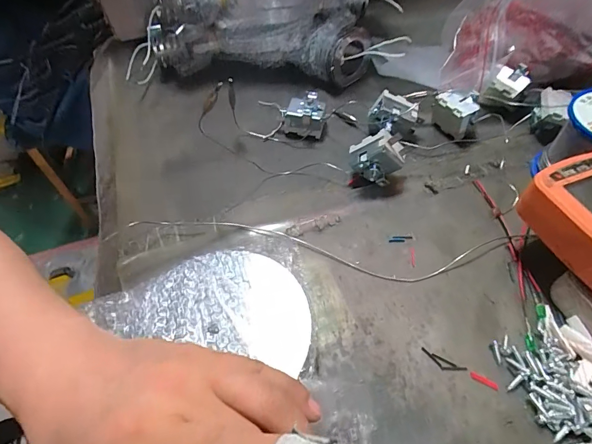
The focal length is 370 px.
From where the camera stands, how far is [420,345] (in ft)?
0.763

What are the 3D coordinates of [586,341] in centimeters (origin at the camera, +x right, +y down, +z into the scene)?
(17.1, 7.0, 21.6)

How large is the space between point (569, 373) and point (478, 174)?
165mm

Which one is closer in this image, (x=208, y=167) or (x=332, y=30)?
(x=208, y=167)

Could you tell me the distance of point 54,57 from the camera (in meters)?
0.565

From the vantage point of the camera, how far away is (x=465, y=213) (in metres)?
0.291

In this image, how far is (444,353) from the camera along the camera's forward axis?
22.9 centimetres

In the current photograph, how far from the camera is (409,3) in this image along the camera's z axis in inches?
19.56

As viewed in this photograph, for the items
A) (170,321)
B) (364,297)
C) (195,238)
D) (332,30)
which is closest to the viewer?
(170,321)

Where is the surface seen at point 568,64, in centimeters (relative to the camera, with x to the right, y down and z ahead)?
(26.3, -15.1, 35.4)

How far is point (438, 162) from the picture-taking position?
12.86 inches

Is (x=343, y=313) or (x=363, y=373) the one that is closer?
(x=363, y=373)

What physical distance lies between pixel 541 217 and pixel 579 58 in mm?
233

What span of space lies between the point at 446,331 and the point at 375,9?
1.334 feet

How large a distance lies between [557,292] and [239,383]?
205 millimetres

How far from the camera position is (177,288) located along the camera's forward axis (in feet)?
0.806

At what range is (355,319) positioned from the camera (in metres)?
0.244

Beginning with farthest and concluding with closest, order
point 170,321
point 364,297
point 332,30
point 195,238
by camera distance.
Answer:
1. point 332,30
2. point 195,238
3. point 364,297
4. point 170,321

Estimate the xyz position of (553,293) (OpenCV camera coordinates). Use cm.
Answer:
(16.6, 4.6, 23.7)

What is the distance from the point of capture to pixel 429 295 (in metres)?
0.255

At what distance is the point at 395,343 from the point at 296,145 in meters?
0.201

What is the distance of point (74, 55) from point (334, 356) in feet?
1.824
